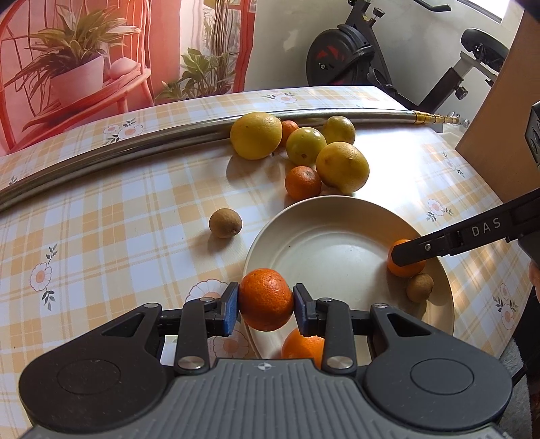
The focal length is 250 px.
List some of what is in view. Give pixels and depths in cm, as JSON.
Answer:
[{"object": "bright mandarin", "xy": [266, 299], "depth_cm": 12.7}, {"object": "plate", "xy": [435, 270], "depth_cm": 20.5}]

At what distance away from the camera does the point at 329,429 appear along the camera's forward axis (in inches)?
1.49

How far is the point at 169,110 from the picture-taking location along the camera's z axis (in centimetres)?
34.8

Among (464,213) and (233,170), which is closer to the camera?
(233,170)

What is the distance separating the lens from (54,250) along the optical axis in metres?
0.188

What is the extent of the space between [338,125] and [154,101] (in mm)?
586

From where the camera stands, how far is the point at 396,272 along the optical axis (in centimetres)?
20.8

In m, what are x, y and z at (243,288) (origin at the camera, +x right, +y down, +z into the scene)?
(-0.012, 0.032, 0.133)

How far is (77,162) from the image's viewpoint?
0.225m

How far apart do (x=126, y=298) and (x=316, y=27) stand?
160.6 cm

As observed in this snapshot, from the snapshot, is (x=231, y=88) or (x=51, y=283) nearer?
(x=51, y=283)

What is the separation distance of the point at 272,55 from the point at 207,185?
1345mm

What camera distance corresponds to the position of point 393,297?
20.5cm

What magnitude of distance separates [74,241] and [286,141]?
0.257 metres

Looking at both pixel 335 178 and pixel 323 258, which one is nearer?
pixel 323 258

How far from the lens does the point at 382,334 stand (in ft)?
0.237

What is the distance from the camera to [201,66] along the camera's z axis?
68.5 centimetres

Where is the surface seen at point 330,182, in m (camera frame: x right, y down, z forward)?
(0.066, -0.048, 0.249)
